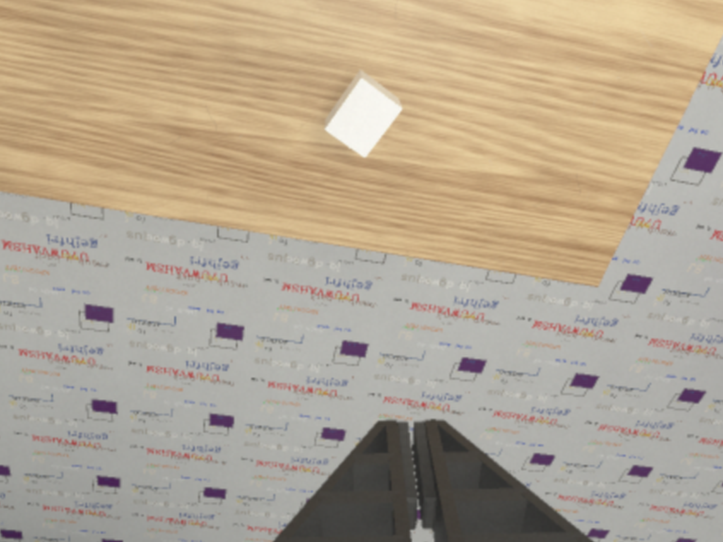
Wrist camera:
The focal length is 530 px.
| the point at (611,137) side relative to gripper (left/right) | Right |
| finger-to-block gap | 25.9 cm |
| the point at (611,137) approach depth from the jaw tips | 28.9 cm |
